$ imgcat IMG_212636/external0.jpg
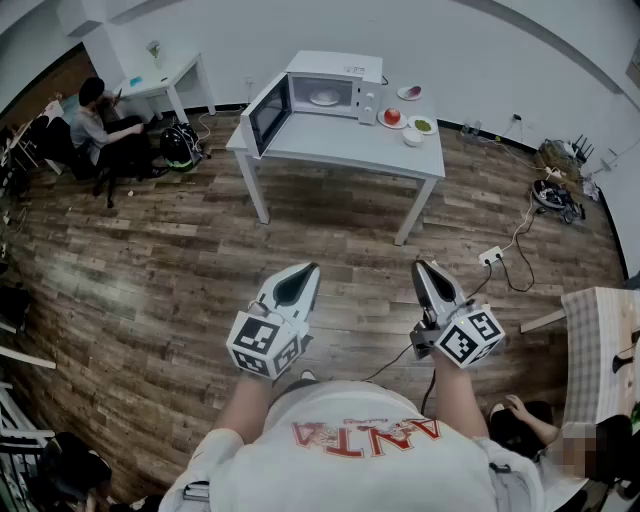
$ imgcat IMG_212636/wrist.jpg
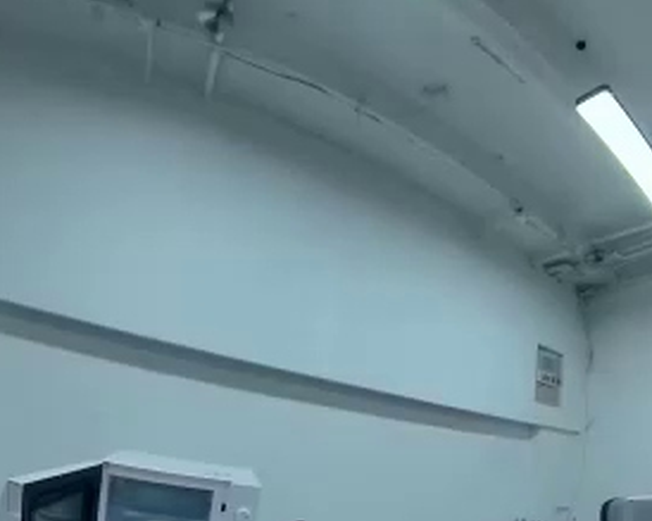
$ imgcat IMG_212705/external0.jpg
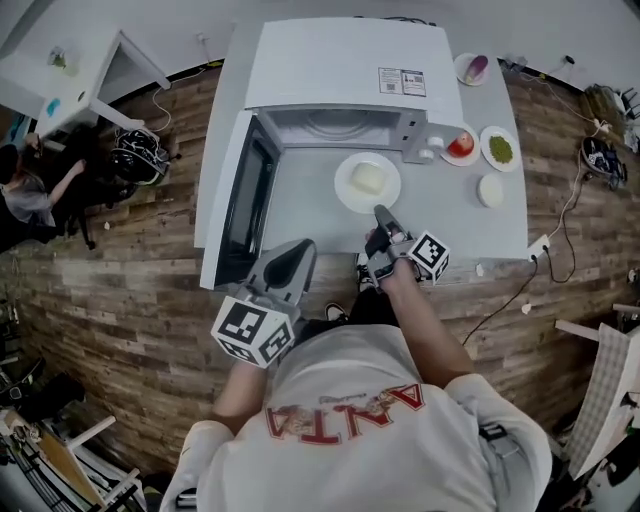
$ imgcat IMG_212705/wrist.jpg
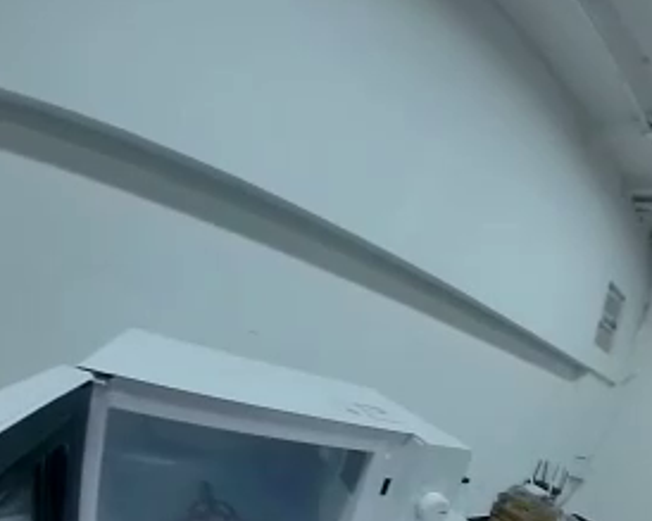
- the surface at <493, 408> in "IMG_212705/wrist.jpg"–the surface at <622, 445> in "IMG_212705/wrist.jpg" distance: 1.77 m
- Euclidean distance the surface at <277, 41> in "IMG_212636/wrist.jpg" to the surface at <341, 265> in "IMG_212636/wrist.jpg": 1.44 m
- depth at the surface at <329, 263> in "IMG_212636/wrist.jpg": 2.29 m
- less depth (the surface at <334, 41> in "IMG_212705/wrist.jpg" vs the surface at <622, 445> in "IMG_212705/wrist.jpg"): the surface at <334, 41> in "IMG_212705/wrist.jpg"
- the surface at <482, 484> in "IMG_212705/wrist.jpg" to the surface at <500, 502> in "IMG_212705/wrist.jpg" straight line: 0.30 m
